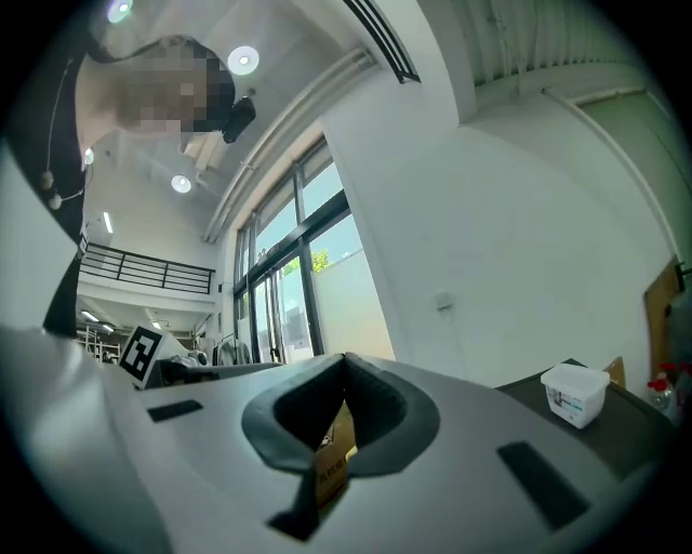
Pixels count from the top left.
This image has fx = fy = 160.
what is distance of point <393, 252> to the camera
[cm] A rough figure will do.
Maybe 104 cm.

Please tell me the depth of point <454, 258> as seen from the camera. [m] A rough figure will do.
Around 0.81 m.

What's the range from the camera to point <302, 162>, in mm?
The depth is 2703 mm.

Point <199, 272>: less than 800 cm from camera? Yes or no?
Yes

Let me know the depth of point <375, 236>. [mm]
It's 1131 mm away.

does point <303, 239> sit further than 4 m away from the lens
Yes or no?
No

